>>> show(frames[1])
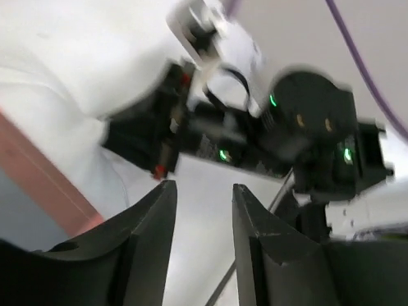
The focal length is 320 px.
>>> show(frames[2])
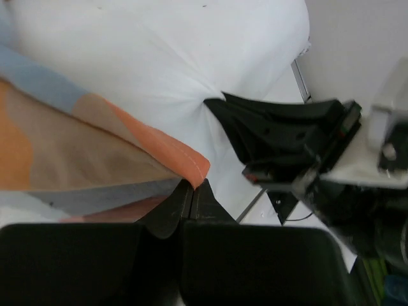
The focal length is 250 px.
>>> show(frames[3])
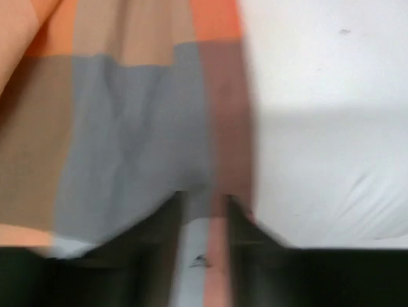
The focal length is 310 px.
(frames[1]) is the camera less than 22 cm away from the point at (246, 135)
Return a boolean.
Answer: false
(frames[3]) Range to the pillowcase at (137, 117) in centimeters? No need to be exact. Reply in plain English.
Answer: Looks like 18 cm.
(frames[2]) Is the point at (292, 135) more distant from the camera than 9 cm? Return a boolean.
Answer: true
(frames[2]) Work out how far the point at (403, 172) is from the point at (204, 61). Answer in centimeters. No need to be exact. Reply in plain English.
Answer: I get 22 cm.
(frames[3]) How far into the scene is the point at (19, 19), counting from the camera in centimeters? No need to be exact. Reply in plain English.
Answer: Its depth is about 18 cm.
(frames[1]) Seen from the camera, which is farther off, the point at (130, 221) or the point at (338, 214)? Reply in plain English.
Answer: Looks like the point at (338, 214).
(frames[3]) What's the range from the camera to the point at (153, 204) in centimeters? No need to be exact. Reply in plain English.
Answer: About 17 cm from the camera.
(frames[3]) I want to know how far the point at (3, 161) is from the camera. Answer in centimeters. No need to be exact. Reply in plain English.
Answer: Its depth is about 18 cm.
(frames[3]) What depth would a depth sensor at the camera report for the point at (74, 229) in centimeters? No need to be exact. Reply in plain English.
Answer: The depth is 18 cm.
